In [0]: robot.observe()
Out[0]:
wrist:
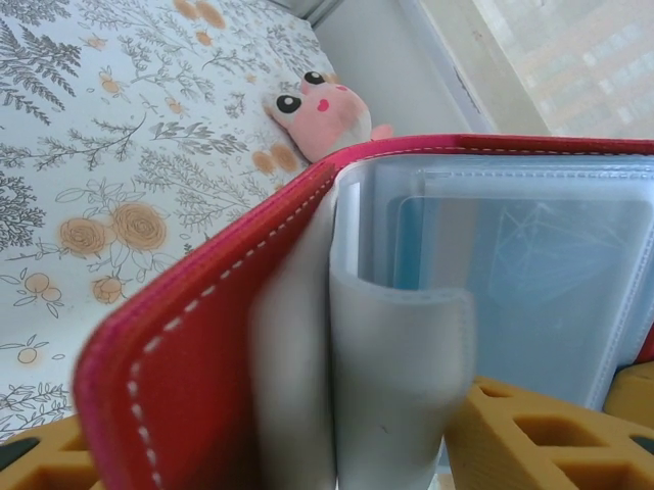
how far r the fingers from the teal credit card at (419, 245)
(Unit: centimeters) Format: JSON {"result_cm": 4}
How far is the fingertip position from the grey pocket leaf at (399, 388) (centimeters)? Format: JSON {"result_cm": 3}
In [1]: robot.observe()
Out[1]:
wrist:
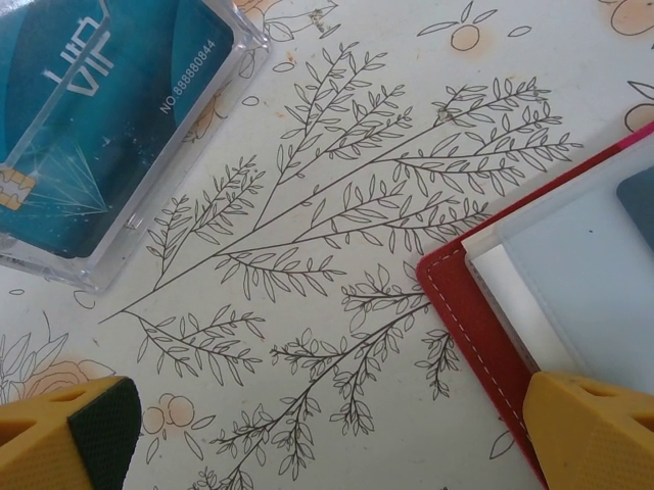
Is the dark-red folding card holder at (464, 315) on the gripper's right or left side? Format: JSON {"result": "right"}
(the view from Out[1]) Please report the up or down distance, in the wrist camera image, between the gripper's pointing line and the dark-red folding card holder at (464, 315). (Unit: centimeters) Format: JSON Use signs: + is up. {"up_cm": 1}
